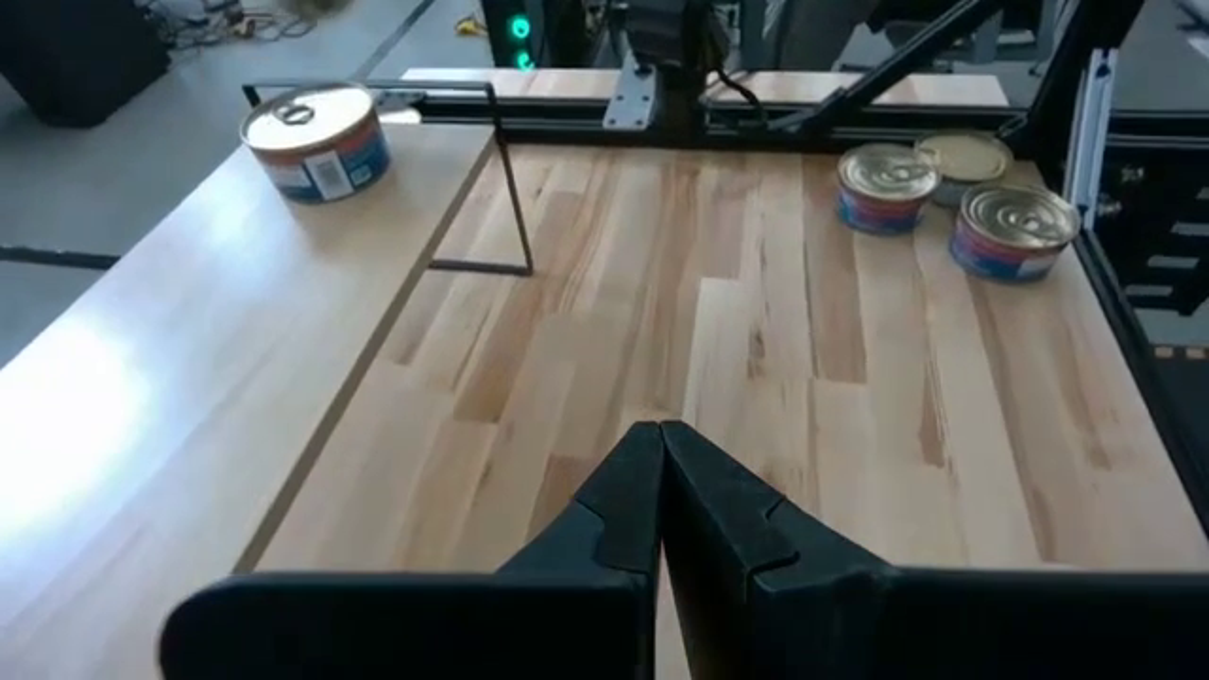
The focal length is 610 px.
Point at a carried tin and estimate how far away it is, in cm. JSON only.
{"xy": [312, 131], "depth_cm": 38.5}
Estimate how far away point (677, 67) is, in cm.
61.0
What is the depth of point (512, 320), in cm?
52.8
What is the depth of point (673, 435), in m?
0.097
